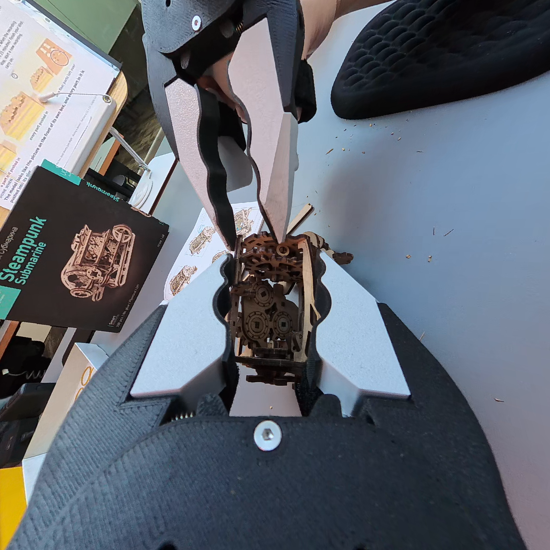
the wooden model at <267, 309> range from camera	159 millimetres.
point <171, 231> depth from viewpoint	398 millimetres.
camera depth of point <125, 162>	4380 millimetres.
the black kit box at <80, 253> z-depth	319 millimetres.
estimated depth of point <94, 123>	386 millimetres.
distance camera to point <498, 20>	159 millimetres.
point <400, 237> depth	168 millimetres.
